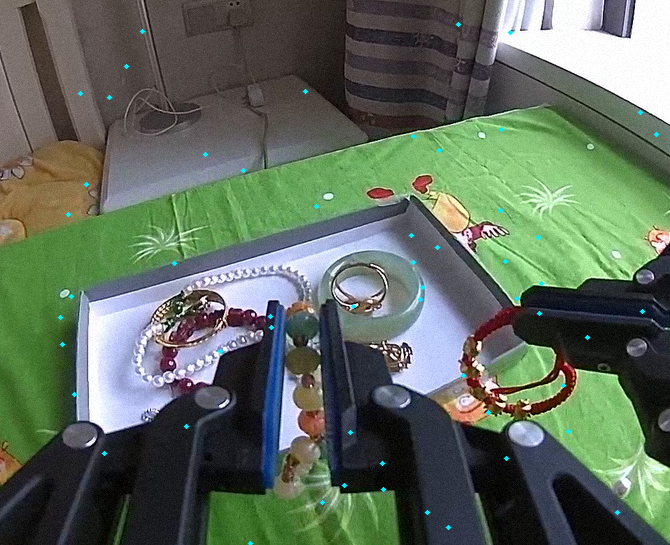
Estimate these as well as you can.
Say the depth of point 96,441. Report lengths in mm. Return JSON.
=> {"answer_mm": 65}
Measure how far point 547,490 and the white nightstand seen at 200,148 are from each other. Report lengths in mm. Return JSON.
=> {"answer_mm": 845}
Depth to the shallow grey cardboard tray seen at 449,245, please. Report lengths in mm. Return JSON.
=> {"answer_mm": 333}
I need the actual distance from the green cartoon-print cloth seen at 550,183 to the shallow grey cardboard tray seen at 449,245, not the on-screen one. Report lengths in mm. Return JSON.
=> {"answer_mm": 187}
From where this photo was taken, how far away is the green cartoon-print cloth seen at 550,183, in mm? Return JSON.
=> {"answer_mm": 424}
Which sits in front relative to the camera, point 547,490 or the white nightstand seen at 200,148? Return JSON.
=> {"answer": "point 547,490"}
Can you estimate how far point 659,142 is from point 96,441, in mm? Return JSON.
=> {"answer_mm": 612}
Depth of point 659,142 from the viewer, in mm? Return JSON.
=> {"answer_mm": 422}
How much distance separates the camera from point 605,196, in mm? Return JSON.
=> {"answer_mm": 404}
